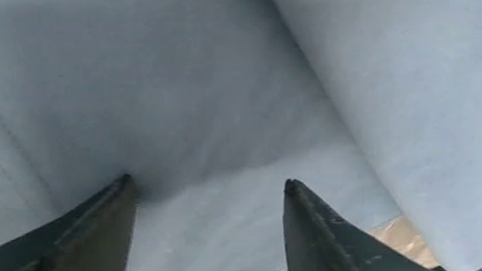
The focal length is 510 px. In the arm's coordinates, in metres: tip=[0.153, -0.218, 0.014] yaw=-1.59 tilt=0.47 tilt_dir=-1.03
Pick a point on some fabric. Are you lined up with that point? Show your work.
Fabric: at (374, 9)
Spot straight below the gripper: (196, 172)
Error right in the image ≈ 0.044 m
Error up in the image ≈ 0.053 m
Image right, in the arm's axes = (cos(yaw), sin(yaw)) = (cos(-1.59), sin(-1.59)) = (-0.019, -1.000)
Image up, in the arm's axes = (-sin(yaw), cos(yaw)) = (1.000, -0.019)
Move = error right * image right + error up * image up = 0.044 * (-0.019, -1.000) + 0.053 * (1.000, -0.019) = (0.052, -0.045) m
Goal = tip + move = (0.153, -0.218) + (0.052, -0.045) = (0.205, -0.263) m
Distance to move = sqrt(0.052^2 + (-0.045)^2) = 0.069 m
Lined up (within 0.02 m)? 0.069 >= 0.02, so no
